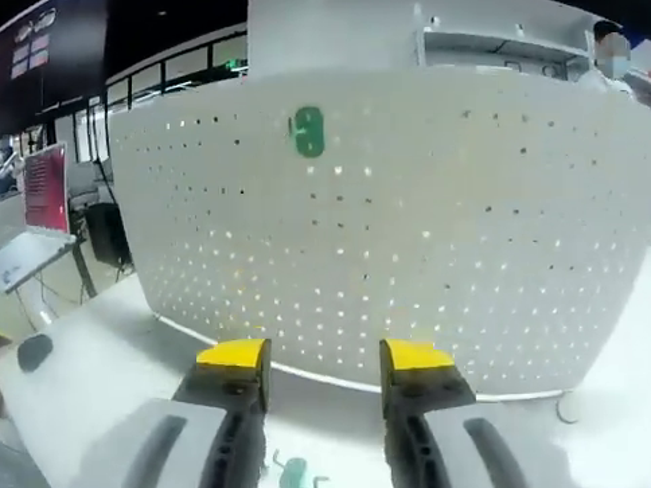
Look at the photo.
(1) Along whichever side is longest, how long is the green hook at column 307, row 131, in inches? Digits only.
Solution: 1.8
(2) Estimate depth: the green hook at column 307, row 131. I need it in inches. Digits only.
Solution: 9.4
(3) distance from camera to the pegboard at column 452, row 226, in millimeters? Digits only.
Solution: 221
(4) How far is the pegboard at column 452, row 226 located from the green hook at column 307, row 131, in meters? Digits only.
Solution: 0.148
